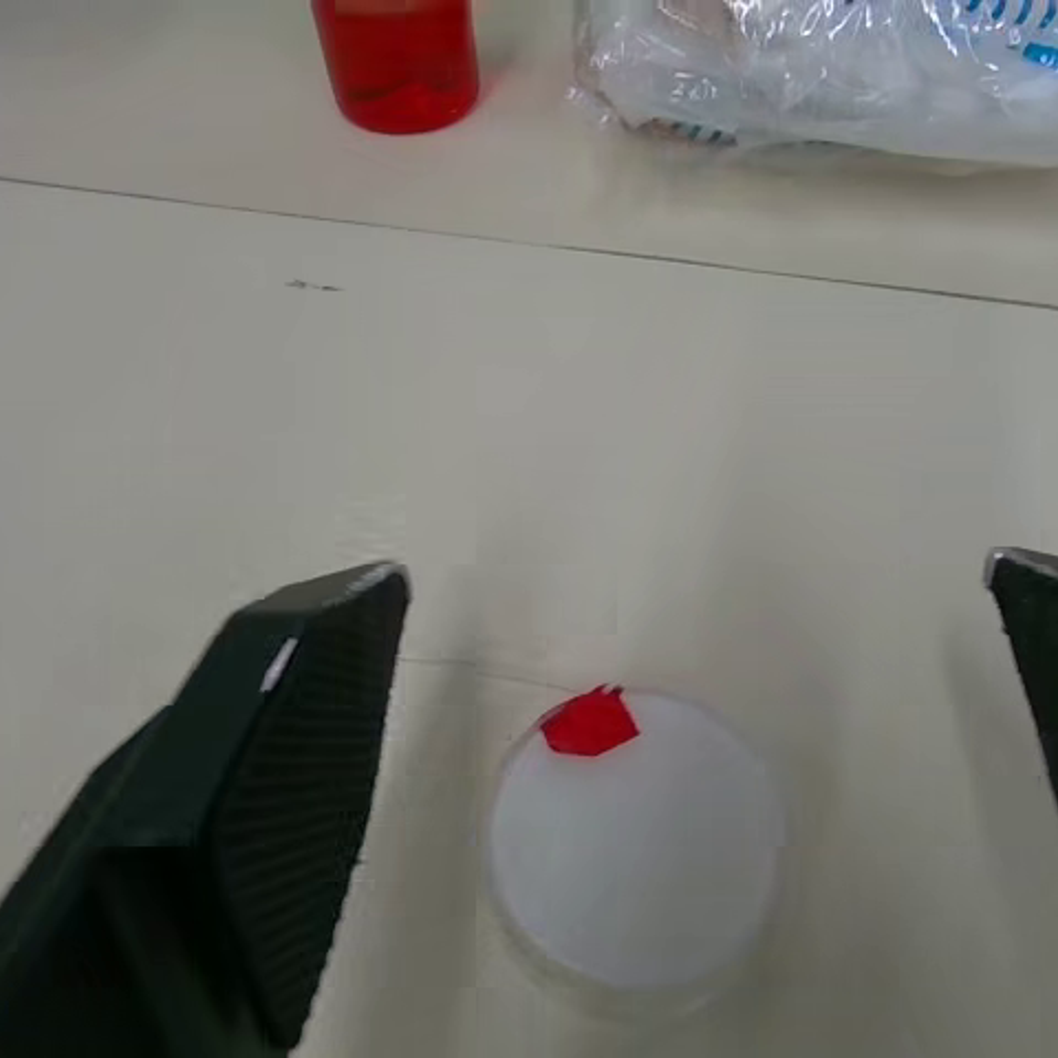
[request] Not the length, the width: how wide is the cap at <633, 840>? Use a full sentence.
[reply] To grasp the cap at <633, 840>, the gripper must open about 37 millimetres.
